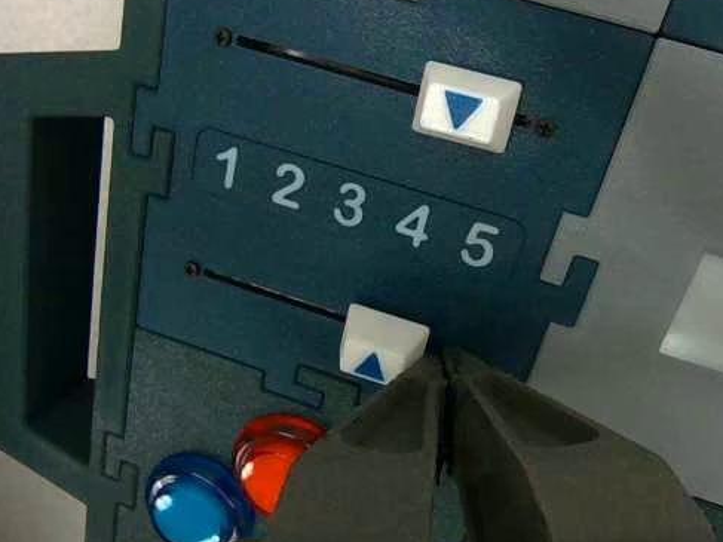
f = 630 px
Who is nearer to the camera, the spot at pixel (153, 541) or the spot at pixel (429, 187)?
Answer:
the spot at pixel (429, 187)
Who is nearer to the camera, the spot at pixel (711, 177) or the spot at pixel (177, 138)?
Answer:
the spot at pixel (711, 177)
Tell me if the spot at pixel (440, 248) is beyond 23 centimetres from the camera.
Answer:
no
